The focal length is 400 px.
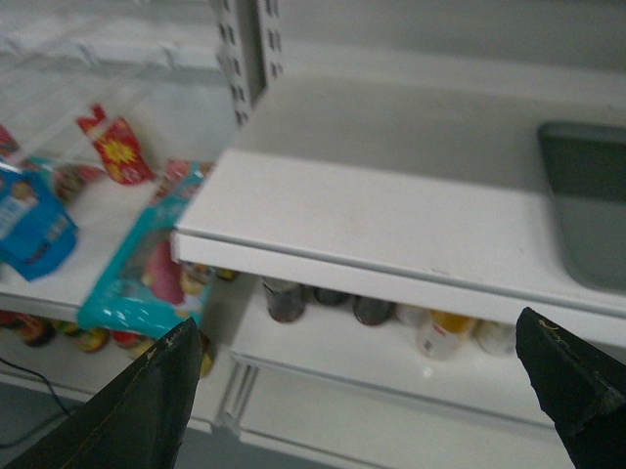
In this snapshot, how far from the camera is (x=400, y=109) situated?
0.529 metres

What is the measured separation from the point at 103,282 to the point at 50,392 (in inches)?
13.98

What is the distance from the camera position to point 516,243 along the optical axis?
373 millimetres

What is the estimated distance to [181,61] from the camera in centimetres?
61.8

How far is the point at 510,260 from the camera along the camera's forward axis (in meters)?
0.361

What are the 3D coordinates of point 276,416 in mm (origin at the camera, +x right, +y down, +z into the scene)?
(-88, 336, 758)

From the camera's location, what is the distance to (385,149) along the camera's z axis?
18.78 inches

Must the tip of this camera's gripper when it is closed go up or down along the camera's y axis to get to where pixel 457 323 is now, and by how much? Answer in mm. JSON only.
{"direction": "down", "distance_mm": 89}

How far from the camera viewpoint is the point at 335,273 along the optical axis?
367 millimetres

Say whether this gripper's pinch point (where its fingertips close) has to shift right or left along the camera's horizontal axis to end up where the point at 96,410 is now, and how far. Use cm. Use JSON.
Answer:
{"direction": "left", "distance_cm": 4.8}

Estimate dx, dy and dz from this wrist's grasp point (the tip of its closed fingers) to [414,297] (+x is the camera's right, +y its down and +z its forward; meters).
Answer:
(0.075, 0.028, 0.260)

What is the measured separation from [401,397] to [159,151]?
636 mm

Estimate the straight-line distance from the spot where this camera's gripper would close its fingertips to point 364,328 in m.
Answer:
0.563

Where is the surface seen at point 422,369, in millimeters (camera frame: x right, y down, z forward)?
(154, 197, 608)

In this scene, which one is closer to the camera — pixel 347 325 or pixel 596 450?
pixel 596 450

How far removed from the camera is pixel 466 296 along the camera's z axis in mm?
347

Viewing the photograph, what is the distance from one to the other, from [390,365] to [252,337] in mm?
225

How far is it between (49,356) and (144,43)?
2.094 feet

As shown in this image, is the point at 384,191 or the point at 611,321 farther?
the point at 384,191

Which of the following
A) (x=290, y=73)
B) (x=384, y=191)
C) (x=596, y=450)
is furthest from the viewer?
(x=290, y=73)

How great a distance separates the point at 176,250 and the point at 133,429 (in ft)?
1.149

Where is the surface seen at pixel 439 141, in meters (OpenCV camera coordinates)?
(0.145, -0.125, 0.485)

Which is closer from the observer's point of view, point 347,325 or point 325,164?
point 325,164

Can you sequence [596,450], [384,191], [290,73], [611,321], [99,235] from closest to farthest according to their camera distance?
[596,450]
[611,321]
[384,191]
[290,73]
[99,235]

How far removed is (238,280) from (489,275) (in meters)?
0.494

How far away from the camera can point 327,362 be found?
620 mm

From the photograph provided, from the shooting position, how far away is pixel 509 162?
455mm
